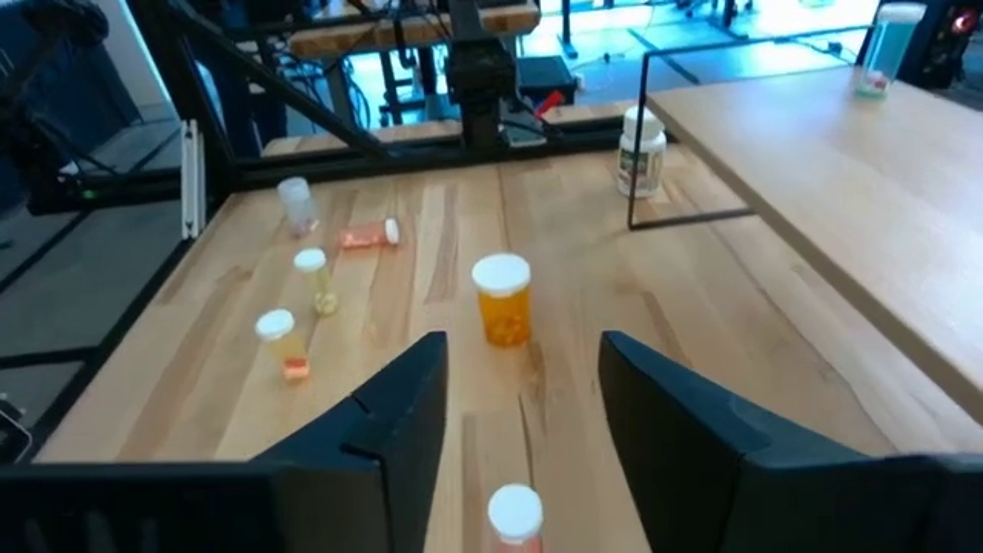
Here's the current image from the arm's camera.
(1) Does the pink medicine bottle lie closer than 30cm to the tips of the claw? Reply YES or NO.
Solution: YES
